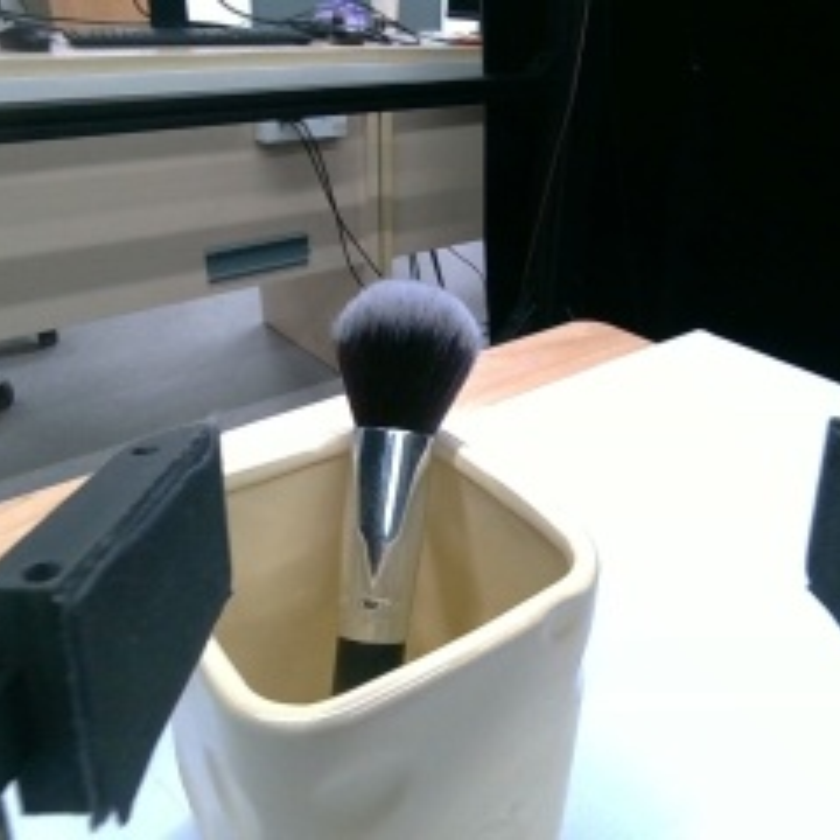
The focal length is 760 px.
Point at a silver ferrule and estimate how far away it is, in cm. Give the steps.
Location: (393, 449)
Opposite edges: (371, 642), (393, 433)
Size in the image = √((393 - 371)² + (642 - 433)²) = 210 px
True size ≈ 4.9 cm
Distance from the camera = focal length · true size / size in the image = 760 · 4.9 / 210 = 17.7 cm
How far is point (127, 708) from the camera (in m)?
0.070
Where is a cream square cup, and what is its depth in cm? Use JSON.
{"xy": [421, 757], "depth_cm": 13.4}
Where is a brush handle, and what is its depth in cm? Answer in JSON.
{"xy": [365, 659], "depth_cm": 17.7}
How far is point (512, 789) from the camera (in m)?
0.161
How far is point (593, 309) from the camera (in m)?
1.529
